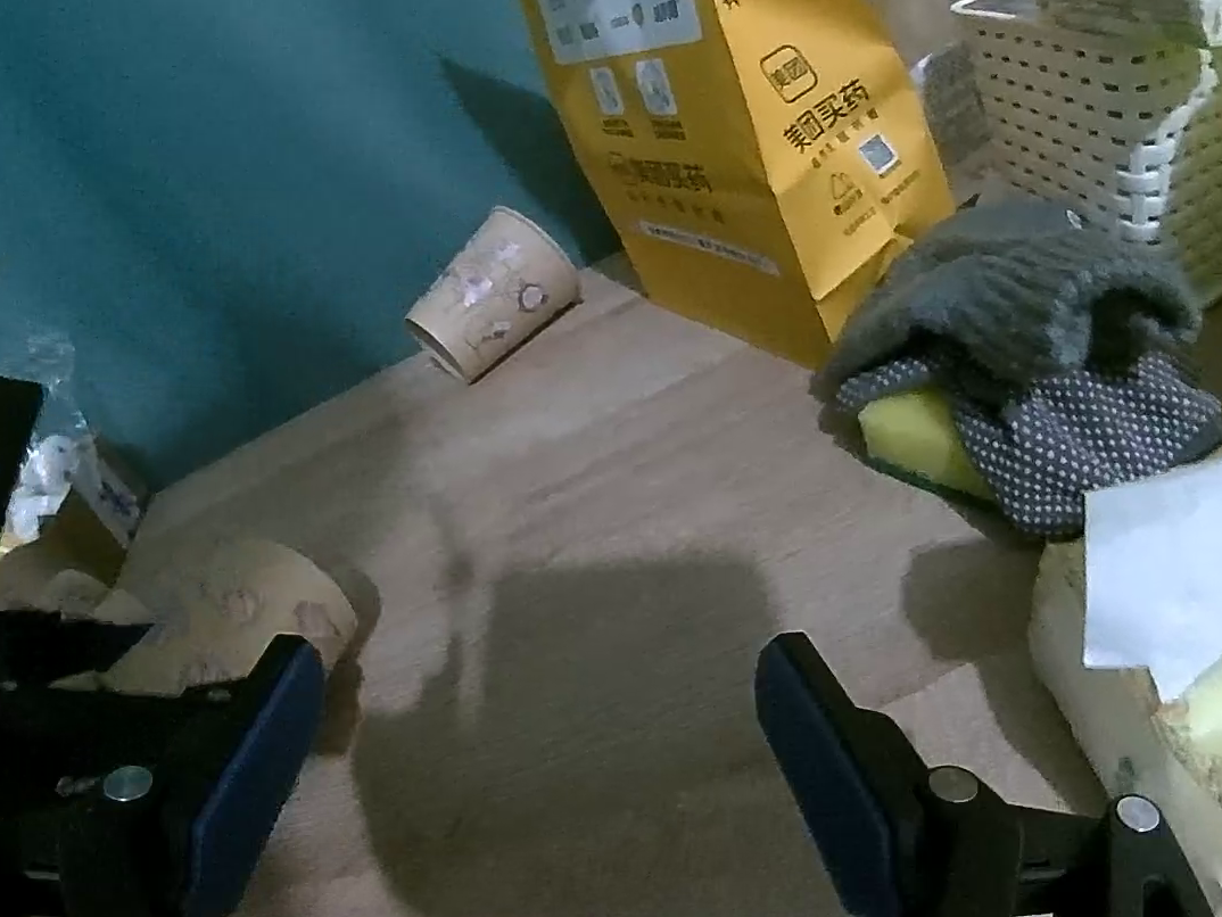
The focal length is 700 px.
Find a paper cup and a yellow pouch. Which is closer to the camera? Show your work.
Paper cup: pixel (508, 281), depth ≈ 37.2 cm
Yellow pouch: pixel (735, 101), depth ≈ 19.5 cm
Comparison: 19.5 < 37.2
Closer: yellow pouch
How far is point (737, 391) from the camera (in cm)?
28.5
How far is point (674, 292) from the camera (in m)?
0.341
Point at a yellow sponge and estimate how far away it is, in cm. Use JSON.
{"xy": [913, 440], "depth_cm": 19.2}
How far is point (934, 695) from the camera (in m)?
0.153
